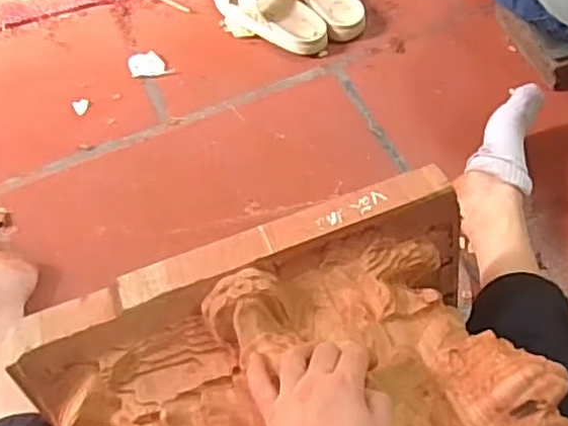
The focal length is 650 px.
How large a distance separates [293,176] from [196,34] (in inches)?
12.45

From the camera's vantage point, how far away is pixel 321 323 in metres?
0.58

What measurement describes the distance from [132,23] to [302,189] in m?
0.43

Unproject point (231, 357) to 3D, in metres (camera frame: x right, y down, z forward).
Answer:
(-0.042, 0.121, 0.569)

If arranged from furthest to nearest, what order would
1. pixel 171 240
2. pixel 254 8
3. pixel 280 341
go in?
pixel 254 8 > pixel 171 240 > pixel 280 341

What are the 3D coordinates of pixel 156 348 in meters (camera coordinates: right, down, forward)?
(-0.107, 0.115, 0.585)

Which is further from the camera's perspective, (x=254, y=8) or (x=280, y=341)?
(x=254, y=8)

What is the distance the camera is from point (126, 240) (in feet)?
2.83

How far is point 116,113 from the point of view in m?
0.97

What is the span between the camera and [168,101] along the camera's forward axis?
98.0 cm

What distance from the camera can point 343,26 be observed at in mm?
1000

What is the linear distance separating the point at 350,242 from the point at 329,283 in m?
0.04

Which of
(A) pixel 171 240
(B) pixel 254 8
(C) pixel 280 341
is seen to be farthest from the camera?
(B) pixel 254 8

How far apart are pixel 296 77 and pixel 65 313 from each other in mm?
540

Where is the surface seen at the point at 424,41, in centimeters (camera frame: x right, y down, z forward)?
(22.5, -27.3, 100.8)

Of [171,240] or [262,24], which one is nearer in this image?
[171,240]

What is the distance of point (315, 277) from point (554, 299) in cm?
29.1

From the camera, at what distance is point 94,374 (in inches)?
22.66

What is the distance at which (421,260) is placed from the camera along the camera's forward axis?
0.61 metres

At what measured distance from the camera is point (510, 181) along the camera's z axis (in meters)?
0.78

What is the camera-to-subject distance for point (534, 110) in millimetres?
817

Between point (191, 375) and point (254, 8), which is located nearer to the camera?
point (191, 375)

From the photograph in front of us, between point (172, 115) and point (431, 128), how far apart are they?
1.237 ft
